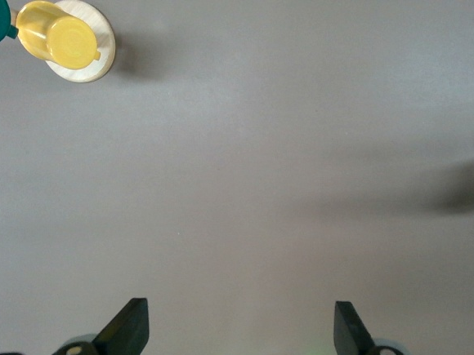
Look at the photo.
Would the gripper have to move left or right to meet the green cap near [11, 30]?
Left
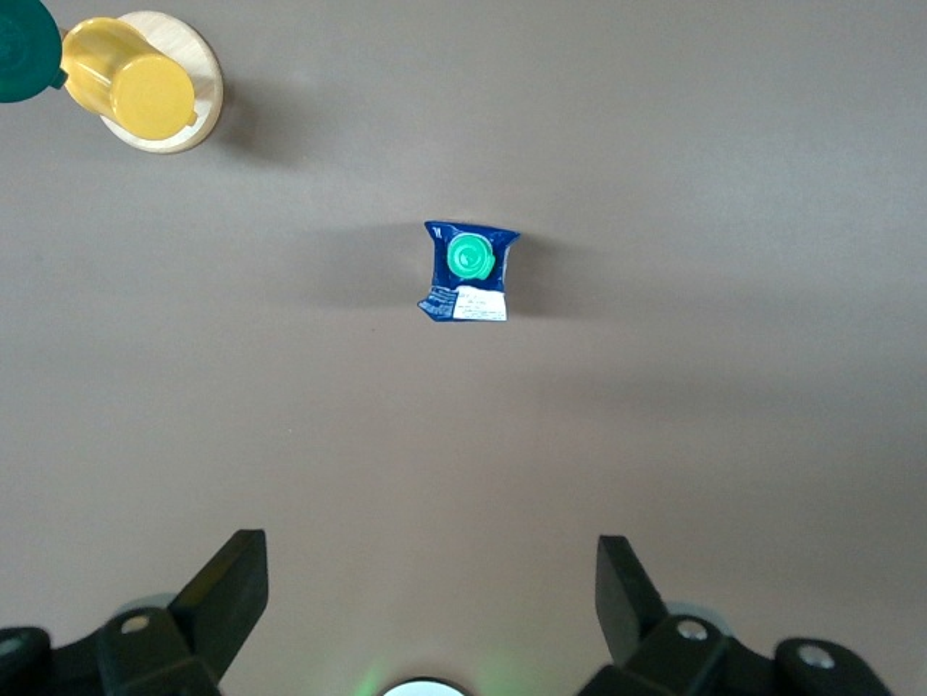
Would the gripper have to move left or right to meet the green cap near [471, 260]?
Right
